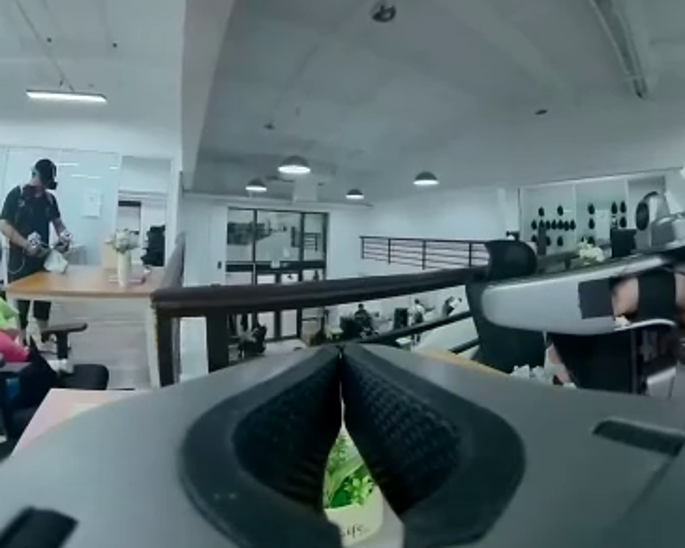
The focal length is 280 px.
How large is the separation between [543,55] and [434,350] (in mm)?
4129

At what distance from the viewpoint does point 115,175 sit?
12.293 ft

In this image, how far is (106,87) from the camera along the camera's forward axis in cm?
315.1

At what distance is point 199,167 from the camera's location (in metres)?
6.013

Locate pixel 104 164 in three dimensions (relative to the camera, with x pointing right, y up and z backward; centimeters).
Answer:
(-396.2, 162.0, -359.4)

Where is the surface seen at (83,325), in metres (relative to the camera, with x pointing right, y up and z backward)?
(-1.238, -0.315, -1.114)

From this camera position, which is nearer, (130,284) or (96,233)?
(130,284)

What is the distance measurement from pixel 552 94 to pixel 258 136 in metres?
5.883

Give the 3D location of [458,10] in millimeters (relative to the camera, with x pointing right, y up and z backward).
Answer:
(1283, 2689, -2056)

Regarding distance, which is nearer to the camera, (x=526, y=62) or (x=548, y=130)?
(x=526, y=62)

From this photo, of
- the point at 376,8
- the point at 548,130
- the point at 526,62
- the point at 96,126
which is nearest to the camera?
the point at 376,8

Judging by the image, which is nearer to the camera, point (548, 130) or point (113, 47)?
point (113, 47)

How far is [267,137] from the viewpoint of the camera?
18.549 ft

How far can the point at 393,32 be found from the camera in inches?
100.10

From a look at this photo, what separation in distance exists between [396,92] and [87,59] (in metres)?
5.008

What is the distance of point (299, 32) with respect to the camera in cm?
254.9

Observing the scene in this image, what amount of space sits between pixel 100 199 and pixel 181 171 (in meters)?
1.475

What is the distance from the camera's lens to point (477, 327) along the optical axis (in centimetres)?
118.3

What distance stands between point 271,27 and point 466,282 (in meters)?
3.372

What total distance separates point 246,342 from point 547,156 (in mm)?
8094

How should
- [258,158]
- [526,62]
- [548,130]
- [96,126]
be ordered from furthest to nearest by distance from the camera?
[258,158], [548,130], [96,126], [526,62]

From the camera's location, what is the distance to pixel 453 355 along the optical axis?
1.006 metres

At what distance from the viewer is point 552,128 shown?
424.9cm
